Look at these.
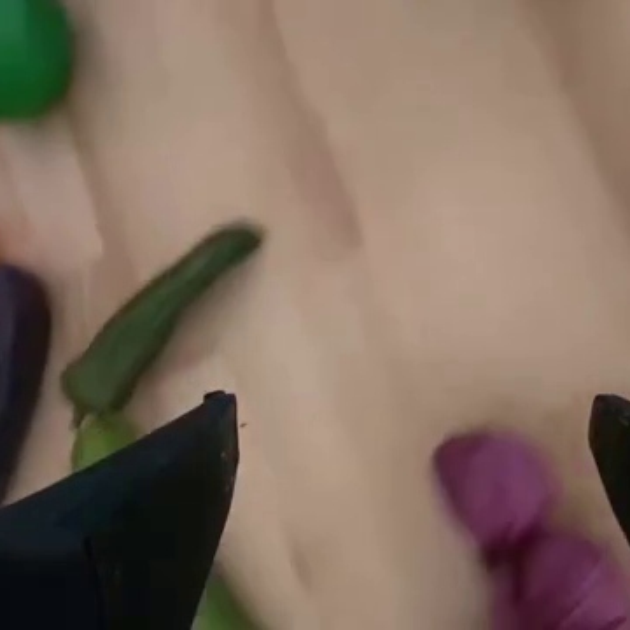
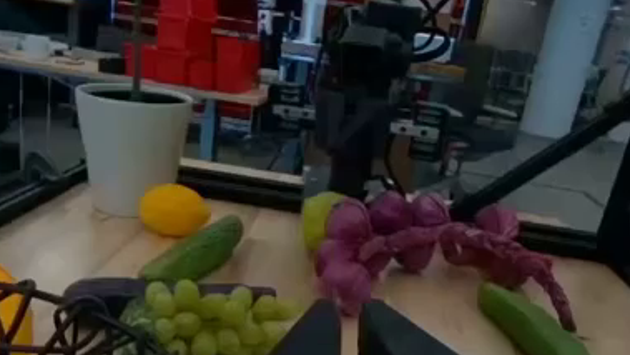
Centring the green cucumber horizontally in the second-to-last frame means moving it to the right.
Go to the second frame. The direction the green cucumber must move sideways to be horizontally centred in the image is right.
